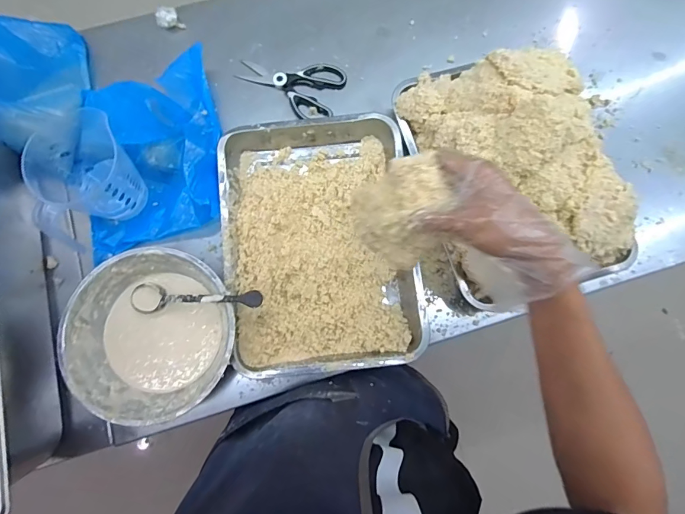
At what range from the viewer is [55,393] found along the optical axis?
1.829 feet

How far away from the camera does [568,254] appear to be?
0.32 meters

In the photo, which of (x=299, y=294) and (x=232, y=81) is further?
(x=232, y=81)

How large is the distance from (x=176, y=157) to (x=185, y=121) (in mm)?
58

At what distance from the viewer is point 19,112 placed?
22.79 inches

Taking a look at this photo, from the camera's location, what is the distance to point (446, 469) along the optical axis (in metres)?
0.39

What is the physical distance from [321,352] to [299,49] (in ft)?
1.74

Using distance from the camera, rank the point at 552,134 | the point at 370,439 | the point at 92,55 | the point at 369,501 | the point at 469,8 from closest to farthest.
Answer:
the point at 369,501 → the point at 370,439 → the point at 552,134 → the point at 92,55 → the point at 469,8

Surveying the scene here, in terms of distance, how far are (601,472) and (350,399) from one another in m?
0.25

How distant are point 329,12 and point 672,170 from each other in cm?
66.0

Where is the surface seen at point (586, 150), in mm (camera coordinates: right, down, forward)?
(341, -150, 553)

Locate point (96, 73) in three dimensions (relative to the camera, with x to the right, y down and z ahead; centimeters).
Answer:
(-42.3, -31.6, 64.2)

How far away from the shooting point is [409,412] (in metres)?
0.48

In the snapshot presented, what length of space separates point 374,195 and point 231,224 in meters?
0.26

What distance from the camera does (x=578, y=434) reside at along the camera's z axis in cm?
34.2

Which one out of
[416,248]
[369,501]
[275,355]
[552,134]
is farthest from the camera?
[275,355]

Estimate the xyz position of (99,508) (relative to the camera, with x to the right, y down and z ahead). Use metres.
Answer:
(-0.371, 0.382, 0.587)

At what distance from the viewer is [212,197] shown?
578mm

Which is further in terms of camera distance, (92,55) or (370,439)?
(92,55)

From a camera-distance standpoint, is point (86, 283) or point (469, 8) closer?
point (86, 283)

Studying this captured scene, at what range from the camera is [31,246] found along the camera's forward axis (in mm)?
579

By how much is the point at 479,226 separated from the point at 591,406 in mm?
173

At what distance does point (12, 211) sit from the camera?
552 millimetres
